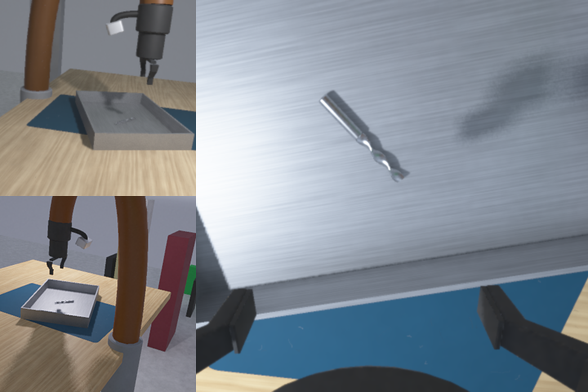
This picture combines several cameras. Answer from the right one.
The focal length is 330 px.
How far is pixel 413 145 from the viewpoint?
0.20 metres

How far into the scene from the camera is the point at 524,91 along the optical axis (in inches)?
7.66

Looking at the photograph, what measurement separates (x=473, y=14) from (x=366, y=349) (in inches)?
9.48

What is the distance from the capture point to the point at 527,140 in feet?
0.68

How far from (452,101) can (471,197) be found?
62mm

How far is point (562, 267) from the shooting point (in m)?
0.21

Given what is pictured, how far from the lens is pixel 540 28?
18.3 cm

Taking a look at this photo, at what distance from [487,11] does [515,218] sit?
12.4cm

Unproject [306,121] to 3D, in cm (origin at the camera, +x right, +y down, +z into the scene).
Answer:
(-5.0, -4.3, 19.1)

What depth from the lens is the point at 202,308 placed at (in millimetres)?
215

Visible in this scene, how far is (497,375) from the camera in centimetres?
28.3

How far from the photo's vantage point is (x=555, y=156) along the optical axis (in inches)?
8.31

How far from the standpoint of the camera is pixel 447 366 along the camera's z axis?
27.6cm

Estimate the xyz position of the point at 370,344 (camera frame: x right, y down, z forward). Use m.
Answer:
(-0.017, 0.116, 0.261)

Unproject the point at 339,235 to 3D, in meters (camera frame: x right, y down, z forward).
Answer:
(-0.035, 0.026, 0.220)
